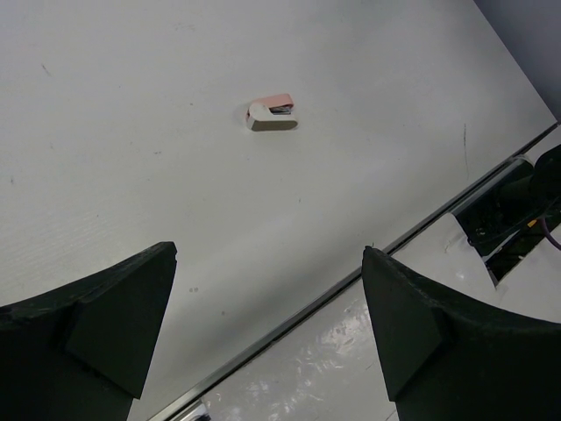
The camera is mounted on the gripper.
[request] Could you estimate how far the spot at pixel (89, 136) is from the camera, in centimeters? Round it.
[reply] 37 centimeters
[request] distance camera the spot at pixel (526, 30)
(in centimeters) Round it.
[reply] 64 centimeters
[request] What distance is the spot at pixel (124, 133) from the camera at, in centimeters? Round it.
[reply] 39 centimeters
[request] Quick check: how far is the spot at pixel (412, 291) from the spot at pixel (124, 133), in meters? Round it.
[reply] 0.38 meters
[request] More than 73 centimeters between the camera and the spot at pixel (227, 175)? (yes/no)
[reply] no
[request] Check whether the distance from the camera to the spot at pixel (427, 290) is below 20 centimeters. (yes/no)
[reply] yes
